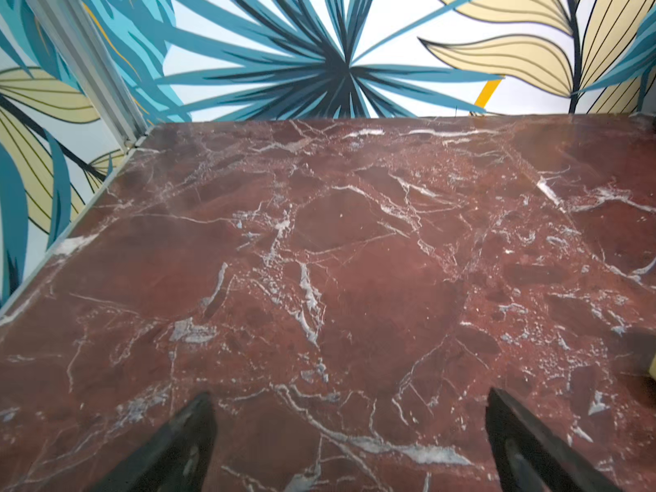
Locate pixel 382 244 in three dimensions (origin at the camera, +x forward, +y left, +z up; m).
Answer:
(0.242, -0.049, 0.002)

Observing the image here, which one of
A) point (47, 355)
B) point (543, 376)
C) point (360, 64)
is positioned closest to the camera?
point (543, 376)

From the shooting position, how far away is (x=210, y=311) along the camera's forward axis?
212mm

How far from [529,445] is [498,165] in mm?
309

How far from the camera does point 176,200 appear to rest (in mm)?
298

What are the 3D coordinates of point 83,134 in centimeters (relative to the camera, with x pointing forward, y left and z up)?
(37.9, 31.1, 13.5)

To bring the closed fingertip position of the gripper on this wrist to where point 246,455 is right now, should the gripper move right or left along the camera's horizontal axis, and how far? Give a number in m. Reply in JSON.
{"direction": "left", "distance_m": 0.052}

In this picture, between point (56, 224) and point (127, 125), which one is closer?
point (56, 224)

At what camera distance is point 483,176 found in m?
0.292

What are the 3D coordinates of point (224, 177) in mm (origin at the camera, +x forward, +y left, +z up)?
(318, 113, 72)

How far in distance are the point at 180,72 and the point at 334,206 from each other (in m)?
0.297

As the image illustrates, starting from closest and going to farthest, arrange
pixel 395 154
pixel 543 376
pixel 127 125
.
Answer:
pixel 543 376, pixel 395 154, pixel 127 125

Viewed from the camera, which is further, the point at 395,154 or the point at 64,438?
the point at 395,154

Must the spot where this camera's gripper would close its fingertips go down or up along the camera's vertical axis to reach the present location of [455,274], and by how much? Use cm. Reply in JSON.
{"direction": "up", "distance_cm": 2.8}

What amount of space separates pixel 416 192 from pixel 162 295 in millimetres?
245

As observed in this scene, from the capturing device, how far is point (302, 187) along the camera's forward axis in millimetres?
299

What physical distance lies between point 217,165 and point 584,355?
1.231ft

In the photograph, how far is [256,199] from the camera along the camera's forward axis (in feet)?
0.953

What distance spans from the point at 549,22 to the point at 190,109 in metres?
0.500

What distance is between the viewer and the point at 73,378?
0.189 m

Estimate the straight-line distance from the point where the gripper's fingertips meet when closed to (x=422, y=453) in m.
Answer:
0.087

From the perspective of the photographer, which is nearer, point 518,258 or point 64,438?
point 64,438

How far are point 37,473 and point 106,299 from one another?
0.102 m

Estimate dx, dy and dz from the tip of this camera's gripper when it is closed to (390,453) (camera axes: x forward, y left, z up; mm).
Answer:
(52, -26, -55)

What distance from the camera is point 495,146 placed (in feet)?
1.072

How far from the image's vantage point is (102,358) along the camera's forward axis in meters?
0.196

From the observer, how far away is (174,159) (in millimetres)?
347
